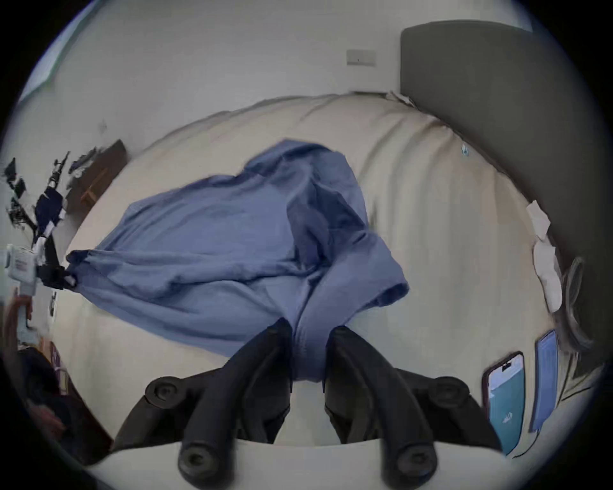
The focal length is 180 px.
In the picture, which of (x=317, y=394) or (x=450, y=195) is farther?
(x=450, y=195)

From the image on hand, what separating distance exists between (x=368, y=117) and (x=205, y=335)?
0.70 m

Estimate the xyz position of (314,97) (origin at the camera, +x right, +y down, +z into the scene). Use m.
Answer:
(0.049, -0.847, 0.815)

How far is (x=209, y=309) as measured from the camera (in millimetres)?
163

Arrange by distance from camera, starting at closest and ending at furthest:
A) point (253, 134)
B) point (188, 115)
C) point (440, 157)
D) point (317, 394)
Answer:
point (317, 394), point (440, 157), point (253, 134), point (188, 115)

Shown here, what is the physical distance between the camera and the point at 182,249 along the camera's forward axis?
0.784 ft

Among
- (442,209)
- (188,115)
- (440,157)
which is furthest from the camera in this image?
(188,115)

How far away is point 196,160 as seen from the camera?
0.45 m

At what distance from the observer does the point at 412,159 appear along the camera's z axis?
1.023 ft

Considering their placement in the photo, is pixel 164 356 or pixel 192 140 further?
pixel 192 140

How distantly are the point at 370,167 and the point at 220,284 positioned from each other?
1.007ft

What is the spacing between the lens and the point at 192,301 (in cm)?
17.1

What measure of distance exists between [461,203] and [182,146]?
3.160 feet

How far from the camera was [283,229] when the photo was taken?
22.9 cm

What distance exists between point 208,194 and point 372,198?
299 millimetres

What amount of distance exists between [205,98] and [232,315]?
4.542ft

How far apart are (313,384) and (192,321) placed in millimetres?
137

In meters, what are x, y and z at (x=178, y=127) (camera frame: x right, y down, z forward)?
(-0.962, -0.894, 0.955)

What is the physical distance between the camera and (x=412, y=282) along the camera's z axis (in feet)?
0.58

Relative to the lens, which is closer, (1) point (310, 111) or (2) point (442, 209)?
(2) point (442, 209)

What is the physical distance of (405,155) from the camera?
32.2 centimetres

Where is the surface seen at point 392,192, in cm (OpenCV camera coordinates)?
(13.6, -8.3, 25.9)

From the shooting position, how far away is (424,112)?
23.60 inches
